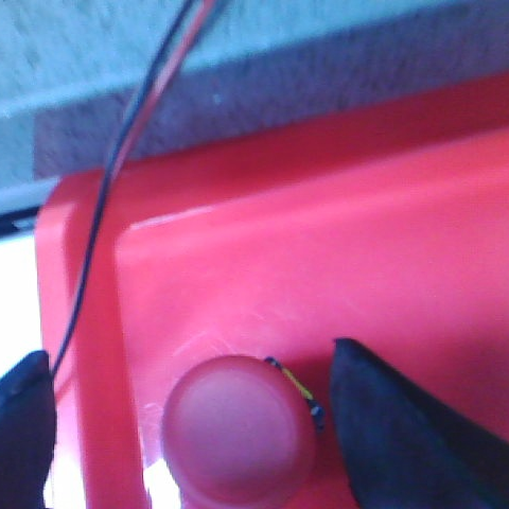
Give me the in-plane correction for aiming the gripper at the red tray at (372, 225). No need to be exact.
=> right: 72mm / up: 2mm
What's the camera depth reading for the red tray at (372, 225)? No need to be exact.
=> about 214mm
